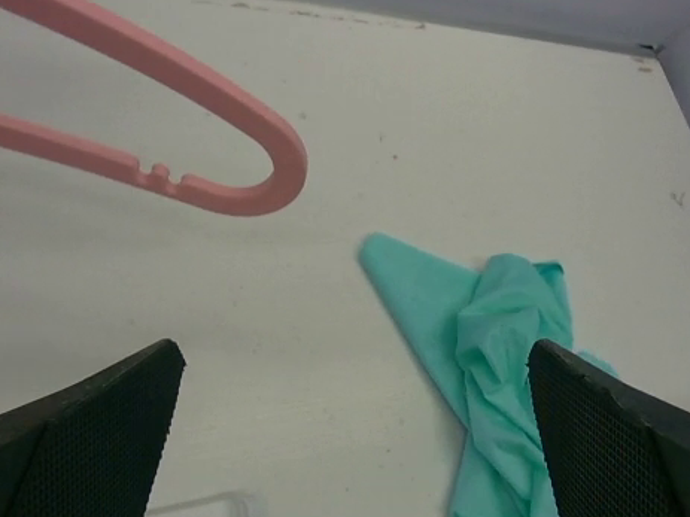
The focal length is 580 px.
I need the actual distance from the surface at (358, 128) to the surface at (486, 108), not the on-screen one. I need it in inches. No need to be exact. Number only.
8
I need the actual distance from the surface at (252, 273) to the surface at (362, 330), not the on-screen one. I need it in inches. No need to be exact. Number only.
5
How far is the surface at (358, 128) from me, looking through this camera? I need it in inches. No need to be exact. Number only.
25
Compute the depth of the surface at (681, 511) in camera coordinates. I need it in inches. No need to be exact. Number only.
3
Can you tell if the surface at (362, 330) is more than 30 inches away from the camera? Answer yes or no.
no
